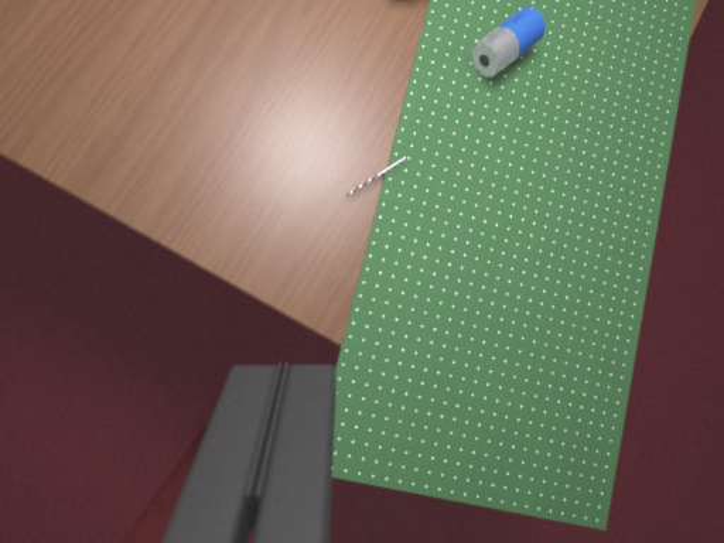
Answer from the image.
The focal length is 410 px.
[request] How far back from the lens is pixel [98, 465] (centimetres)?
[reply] about 101.9 cm
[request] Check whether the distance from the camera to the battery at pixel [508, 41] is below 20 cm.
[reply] no
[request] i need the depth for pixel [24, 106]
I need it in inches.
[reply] about 12.8 in
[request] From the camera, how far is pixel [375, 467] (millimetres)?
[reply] about 349 mm
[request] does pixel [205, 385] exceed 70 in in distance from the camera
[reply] no
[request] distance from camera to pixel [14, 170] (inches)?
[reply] about 40.8 in
